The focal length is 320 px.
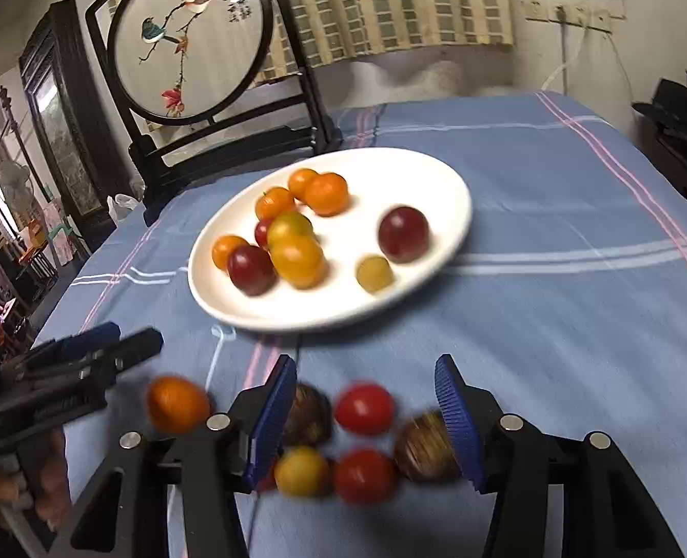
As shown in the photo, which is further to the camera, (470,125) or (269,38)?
(470,125)

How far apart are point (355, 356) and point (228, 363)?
9.6 centimetres

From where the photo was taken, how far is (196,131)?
0.43 metres

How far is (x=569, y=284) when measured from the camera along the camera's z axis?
0.589 feet

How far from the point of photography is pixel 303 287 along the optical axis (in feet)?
0.81

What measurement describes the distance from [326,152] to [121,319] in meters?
0.34

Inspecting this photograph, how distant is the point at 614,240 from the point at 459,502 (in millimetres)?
229

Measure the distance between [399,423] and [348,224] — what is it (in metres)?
0.19

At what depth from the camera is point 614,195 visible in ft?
0.72

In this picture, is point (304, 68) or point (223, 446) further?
point (304, 68)

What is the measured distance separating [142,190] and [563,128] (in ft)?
5.72

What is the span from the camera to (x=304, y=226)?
10.04 inches

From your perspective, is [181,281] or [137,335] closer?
[137,335]

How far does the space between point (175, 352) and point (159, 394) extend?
83 millimetres

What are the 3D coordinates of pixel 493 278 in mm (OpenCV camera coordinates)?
(106, 0, 206)

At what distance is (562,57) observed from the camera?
660 millimetres

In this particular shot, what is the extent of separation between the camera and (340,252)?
0.27 meters

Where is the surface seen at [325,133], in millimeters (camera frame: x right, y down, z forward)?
(-28, -208, 419)

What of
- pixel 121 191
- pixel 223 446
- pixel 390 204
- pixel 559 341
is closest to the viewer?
pixel 223 446

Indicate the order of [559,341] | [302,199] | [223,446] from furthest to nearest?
[302,199], [559,341], [223,446]

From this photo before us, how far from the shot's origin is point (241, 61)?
356 millimetres

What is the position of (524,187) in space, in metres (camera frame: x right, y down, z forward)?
(0.182, -0.094, 0.273)

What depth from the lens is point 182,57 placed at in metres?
0.34
